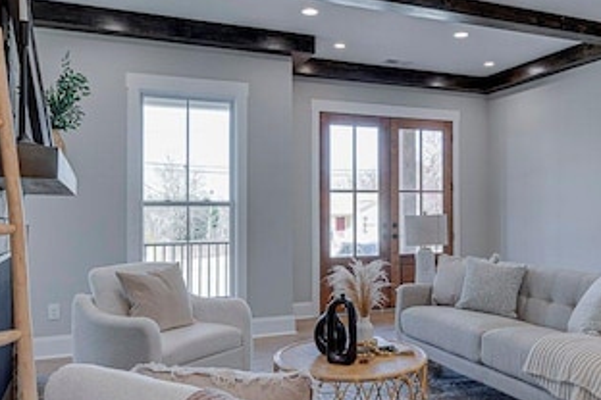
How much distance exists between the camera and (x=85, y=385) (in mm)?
1303

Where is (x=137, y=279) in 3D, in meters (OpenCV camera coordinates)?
(-0.95, 0.48, 3.68)

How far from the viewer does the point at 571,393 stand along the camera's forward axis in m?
2.65

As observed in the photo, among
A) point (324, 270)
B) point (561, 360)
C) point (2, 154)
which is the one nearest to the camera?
point (2, 154)

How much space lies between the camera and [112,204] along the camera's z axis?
5.29 metres

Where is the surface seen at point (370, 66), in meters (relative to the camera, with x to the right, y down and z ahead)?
(0.81, -1.50, 6.85)

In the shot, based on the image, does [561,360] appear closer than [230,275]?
Yes

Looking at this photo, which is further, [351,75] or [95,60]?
[351,75]

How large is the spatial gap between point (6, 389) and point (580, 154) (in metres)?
5.46

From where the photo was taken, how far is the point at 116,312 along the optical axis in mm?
3635

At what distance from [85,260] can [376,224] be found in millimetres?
3219

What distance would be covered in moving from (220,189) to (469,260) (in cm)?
243

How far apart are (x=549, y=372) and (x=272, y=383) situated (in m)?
1.94

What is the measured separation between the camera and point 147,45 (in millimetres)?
5437

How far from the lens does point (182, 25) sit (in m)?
5.43

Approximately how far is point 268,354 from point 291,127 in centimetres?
238

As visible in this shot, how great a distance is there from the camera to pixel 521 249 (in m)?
6.93

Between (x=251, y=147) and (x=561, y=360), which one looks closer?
(x=561, y=360)

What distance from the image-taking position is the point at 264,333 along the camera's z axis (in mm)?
5632

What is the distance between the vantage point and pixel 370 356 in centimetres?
291

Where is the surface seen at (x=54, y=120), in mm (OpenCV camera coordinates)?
(-1528, -496, 4017)

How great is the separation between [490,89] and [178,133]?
3969 mm

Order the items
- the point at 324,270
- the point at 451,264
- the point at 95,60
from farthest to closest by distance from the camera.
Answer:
the point at 324,270, the point at 95,60, the point at 451,264
